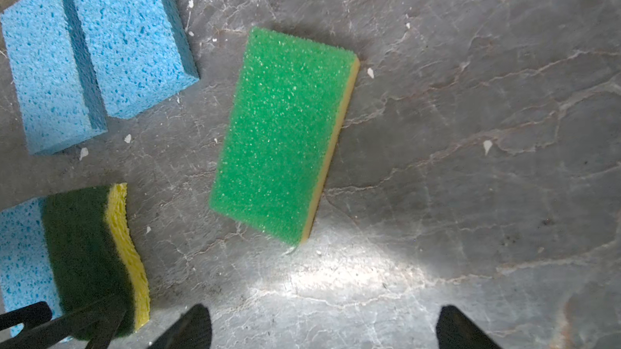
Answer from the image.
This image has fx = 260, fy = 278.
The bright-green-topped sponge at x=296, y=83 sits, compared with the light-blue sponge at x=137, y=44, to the right in the photo.
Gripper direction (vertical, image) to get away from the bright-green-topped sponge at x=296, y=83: down.
